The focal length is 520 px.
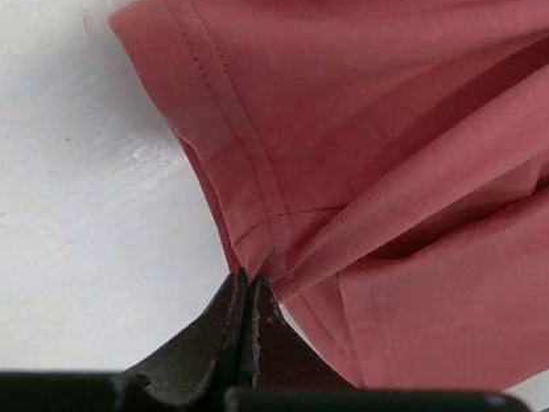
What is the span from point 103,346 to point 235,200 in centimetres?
9.7

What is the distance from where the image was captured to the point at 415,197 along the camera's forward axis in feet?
0.641

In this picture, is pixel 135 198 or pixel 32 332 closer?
pixel 135 198

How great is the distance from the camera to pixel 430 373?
25.9 centimetres

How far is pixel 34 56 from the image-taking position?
0.163 meters

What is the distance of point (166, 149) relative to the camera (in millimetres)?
186

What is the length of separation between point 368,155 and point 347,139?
0.034 ft

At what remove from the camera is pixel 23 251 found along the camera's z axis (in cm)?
19.5

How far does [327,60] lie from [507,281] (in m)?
0.136

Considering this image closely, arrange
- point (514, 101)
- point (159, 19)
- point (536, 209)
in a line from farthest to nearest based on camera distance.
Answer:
point (536, 209) → point (514, 101) → point (159, 19)

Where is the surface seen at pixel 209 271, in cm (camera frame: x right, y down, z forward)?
(-2.7, 2.7, 21.5)

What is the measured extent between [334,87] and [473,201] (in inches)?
3.11

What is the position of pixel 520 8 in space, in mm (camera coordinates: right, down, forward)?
(81, -65, 172)

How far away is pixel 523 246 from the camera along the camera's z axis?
0.721 feet

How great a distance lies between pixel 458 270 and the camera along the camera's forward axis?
0.724 ft

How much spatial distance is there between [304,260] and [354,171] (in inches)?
1.53

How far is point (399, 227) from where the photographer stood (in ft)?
0.653

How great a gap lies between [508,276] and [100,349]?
7.26 inches

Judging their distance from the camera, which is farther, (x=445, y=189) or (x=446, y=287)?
(x=446, y=287)

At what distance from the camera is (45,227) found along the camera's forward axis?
0.192 meters

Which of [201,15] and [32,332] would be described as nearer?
[201,15]

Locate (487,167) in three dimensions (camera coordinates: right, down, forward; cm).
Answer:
(8.1, -1.5, 19.6)

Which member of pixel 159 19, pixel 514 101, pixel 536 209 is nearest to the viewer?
pixel 159 19
